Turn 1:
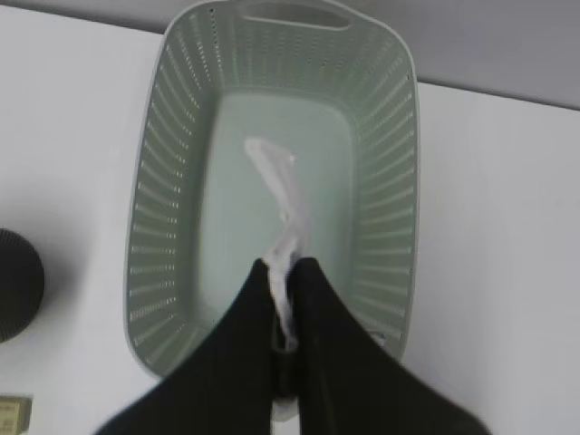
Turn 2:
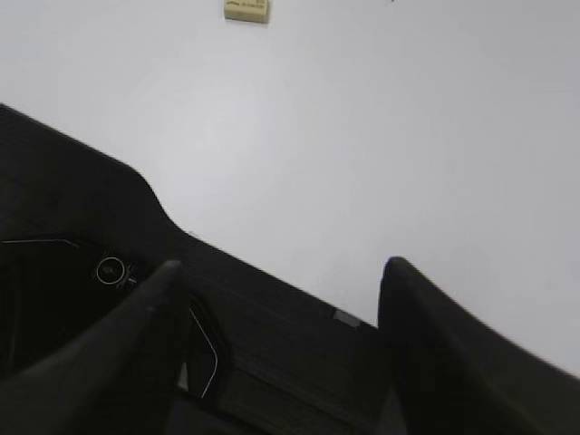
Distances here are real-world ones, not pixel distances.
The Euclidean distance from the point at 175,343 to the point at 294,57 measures 27cm.
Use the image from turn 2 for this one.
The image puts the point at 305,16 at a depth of 34cm.
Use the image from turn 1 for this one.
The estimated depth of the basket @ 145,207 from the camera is 25cm.
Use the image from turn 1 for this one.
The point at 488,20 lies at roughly 29cm from the camera.
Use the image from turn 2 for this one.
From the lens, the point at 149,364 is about 9cm away.
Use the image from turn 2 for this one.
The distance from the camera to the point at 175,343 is 11cm.
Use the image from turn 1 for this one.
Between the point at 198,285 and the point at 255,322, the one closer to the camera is the point at 255,322.
